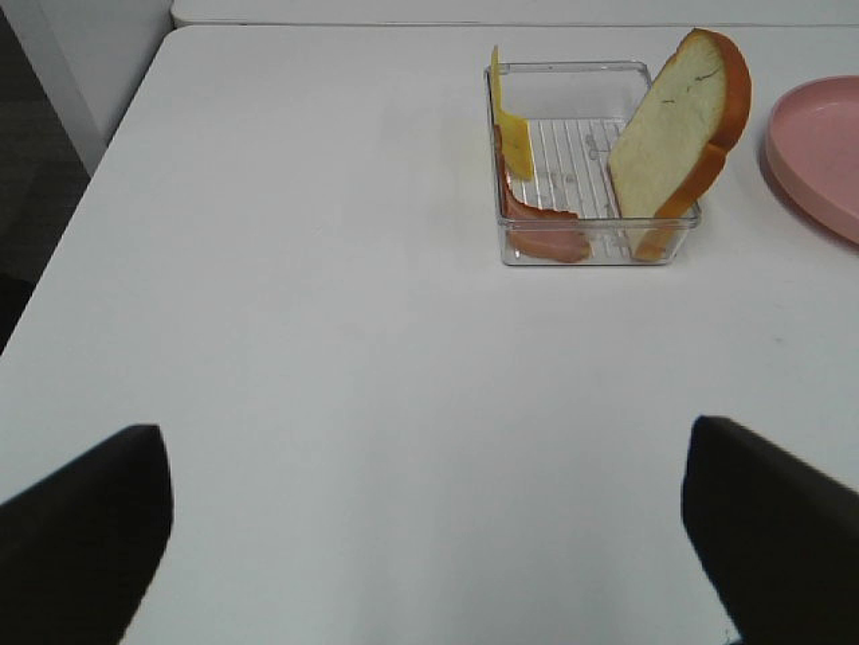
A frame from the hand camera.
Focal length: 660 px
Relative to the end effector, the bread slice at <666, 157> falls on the right.
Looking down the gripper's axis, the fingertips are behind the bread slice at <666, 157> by 35 centimetres.
